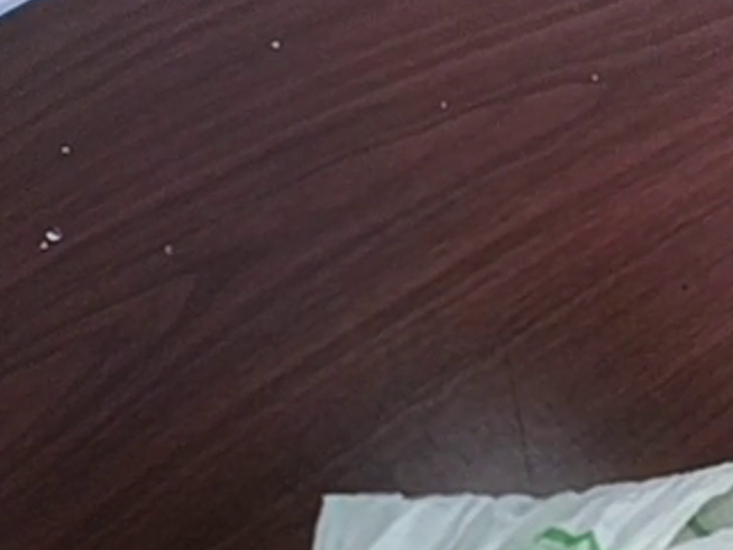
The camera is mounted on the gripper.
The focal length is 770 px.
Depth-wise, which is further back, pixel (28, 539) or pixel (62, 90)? pixel (62, 90)
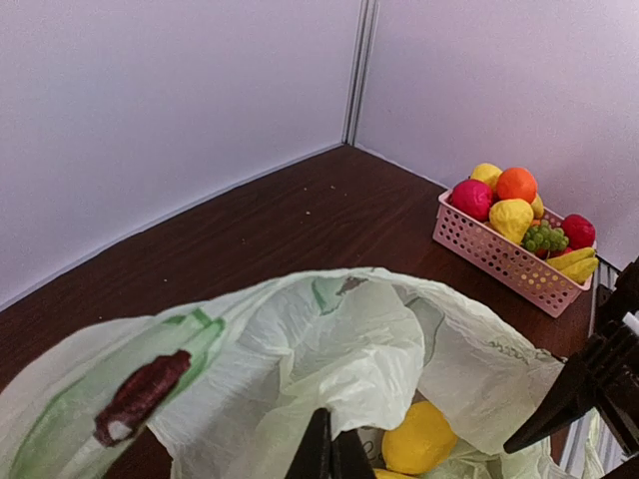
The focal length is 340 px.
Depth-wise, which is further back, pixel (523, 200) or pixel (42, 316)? pixel (523, 200)
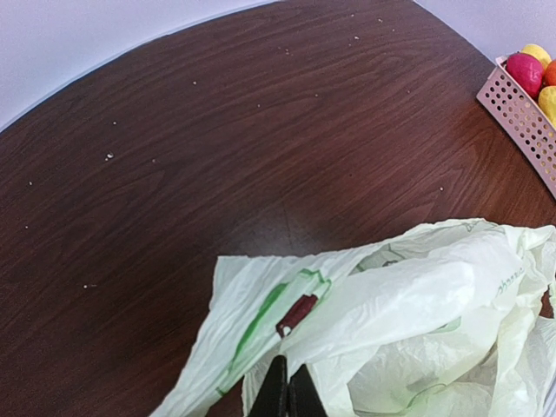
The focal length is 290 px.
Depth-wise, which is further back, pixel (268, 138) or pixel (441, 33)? pixel (441, 33)
